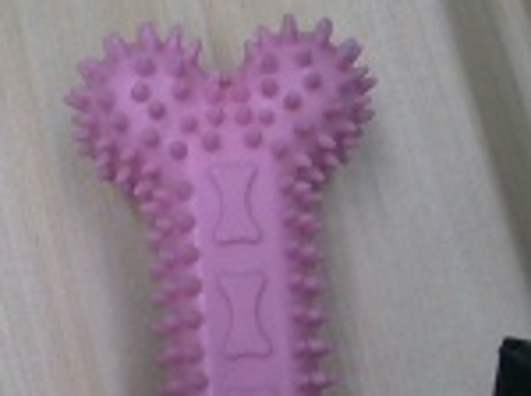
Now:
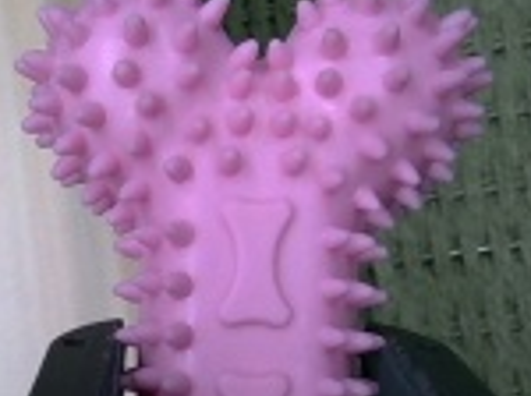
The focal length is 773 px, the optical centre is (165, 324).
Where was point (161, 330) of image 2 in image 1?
moved
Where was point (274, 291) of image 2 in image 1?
moved
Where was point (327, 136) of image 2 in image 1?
moved
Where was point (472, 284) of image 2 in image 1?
out of view
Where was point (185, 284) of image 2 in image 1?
moved
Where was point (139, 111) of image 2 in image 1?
moved
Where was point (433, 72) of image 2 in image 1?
moved
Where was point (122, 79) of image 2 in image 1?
moved
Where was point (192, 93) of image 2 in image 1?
moved
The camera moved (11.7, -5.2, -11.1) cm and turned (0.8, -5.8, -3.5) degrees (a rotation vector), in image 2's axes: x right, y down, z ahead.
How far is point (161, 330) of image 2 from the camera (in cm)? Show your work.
Same point in image 1: it moved, so can't triangulate
Depth by eye ≈ 8.1 cm
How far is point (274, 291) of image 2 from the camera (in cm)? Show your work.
Same point in image 1: it moved, so can't triangulate
Depth by eye ≈ 7.9 cm
